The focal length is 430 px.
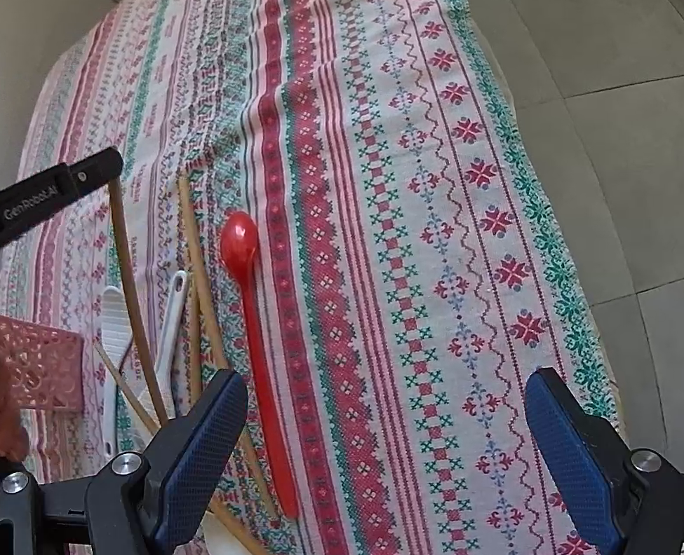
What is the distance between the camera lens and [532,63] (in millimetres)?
552

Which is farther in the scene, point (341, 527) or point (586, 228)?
point (586, 228)

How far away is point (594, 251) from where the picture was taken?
0.465m

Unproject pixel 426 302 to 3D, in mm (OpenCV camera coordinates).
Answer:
(43, 13, 216)

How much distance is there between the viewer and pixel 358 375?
22.3 cm

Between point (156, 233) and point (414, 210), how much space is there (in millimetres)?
200

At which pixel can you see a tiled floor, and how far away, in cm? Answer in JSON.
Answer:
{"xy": [682, 125], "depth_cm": 43.7}

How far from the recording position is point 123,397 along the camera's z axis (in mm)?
290

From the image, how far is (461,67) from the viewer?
237 mm

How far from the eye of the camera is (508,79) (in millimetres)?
562

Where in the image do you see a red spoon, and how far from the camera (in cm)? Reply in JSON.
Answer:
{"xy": [255, 321], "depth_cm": 26.1}

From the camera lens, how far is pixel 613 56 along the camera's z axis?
500 mm

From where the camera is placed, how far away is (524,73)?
55.3 cm

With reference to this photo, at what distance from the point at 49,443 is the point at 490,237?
41.8cm

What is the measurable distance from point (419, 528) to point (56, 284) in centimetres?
38.2

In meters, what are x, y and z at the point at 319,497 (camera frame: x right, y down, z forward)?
(-0.015, 0.121, 0.214)

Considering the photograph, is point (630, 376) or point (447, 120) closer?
point (447, 120)

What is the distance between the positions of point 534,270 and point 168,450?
0.179m

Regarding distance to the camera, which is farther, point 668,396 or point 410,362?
point 668,396
